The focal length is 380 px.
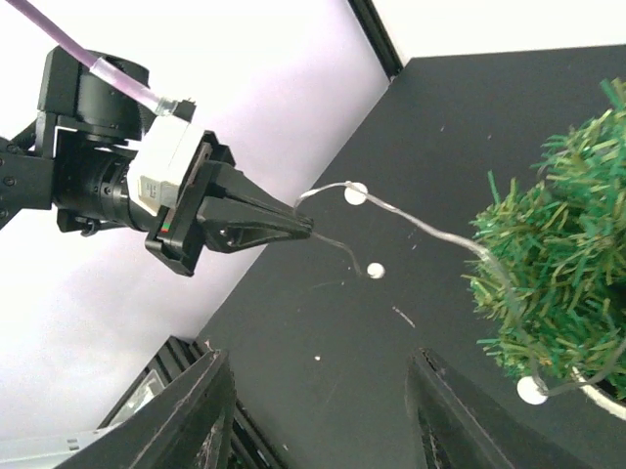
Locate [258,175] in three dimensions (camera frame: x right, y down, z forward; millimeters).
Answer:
(-97, -117, 742)

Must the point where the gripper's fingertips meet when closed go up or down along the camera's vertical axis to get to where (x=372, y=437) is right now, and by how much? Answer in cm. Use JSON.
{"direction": "down", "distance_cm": 19.0}

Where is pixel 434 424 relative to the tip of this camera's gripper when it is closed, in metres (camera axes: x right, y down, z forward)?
(0.023, 0.005, -0.019)

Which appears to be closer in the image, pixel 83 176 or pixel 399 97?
pixel 83 176

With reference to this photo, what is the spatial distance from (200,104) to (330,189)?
0.879ft

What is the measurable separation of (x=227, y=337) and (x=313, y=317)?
0.569 feet

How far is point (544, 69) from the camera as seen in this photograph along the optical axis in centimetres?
57.3

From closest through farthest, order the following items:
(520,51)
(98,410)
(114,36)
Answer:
(114,36) < (520,51) < (98,410)

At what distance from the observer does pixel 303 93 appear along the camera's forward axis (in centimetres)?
74.5

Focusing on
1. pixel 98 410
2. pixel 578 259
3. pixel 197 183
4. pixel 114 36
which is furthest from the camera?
pixel 98 410

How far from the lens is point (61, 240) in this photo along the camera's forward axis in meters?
0.573

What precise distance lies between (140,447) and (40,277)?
0.643m

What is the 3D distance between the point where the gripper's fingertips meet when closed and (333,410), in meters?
0.411

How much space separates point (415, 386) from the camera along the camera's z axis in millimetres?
89

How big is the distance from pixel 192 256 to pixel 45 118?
0.138 meters

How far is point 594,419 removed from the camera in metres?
0.324

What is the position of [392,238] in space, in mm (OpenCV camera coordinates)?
(122, 5, 560)

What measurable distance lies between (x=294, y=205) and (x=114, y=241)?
324mm

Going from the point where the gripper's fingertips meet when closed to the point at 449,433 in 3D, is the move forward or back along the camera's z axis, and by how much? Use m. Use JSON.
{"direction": "back", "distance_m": 0.027}

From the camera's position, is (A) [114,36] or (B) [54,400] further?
(B) [54,400]

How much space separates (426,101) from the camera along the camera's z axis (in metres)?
0.693

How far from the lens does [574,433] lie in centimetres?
32.7

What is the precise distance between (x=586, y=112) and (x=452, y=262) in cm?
26.4

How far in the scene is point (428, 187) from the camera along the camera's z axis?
1.890ft

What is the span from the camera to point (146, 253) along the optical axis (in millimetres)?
656

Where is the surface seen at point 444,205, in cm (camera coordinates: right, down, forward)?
(19.2, -4.3, 54.0)

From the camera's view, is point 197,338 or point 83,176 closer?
point 83,176
